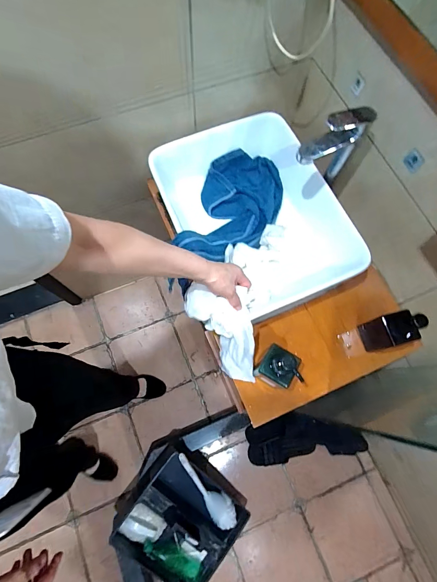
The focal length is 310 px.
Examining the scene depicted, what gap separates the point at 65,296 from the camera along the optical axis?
1.25 m

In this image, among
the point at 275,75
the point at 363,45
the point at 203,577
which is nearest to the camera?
the point at 363,45

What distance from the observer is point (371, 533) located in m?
1.14

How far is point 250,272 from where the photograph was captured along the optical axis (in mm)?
694

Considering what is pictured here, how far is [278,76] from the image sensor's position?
709 mm

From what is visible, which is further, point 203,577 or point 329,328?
point 203,577

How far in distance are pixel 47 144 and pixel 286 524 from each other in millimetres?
1441

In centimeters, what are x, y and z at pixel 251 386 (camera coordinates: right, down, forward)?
(7.6, 22.0, 71.4)

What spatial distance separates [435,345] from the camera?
2.187 ft

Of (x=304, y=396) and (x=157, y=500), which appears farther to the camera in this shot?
(x=157, y=500)

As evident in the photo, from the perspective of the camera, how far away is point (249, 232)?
0.76m

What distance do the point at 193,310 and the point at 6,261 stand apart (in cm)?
38.4

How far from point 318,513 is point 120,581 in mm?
760

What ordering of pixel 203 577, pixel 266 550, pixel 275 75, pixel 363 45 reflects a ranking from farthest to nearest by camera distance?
pixel 266 550 → pixel 203 577 → pixel 275 75 → pixel 363 45

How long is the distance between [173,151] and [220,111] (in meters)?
0.15

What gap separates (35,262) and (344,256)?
593mm

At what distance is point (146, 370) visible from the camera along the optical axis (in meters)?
1.30

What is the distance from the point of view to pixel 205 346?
1337 mm

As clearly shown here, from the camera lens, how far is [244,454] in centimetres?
123.9

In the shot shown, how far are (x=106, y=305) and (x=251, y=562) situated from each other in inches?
45.17

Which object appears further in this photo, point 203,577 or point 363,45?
point 203,577

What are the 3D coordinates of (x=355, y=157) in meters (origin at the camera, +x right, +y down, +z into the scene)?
(0.303, -0.295, 0.680)

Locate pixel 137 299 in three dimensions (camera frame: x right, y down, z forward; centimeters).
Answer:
(-36.2, 3.6, 138.5)
